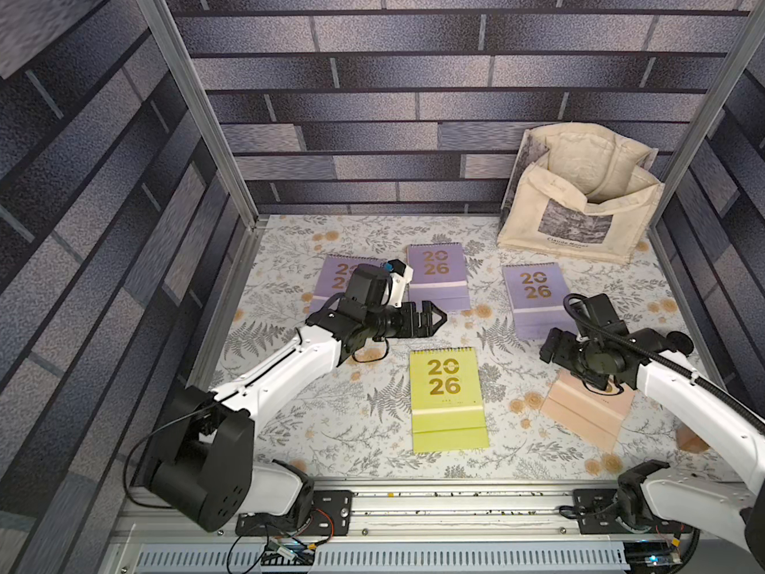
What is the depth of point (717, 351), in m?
0.98
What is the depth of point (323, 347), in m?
0.58
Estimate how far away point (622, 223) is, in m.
1.02
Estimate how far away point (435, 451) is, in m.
0.82
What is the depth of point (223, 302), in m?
1.11
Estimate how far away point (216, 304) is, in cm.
110.0
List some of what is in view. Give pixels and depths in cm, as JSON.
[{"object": "cream canvas tote bag", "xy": [583, 189], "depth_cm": 115.1}]
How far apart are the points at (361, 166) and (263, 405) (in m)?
0.79
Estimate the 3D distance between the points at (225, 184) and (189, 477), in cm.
88.1
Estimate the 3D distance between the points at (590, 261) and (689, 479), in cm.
61.6
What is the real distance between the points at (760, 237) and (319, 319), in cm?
88.2
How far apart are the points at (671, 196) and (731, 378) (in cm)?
50.6
